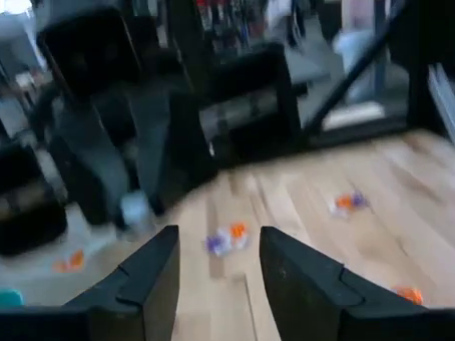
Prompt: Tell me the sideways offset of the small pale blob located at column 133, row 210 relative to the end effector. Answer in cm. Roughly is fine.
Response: 3 cm left

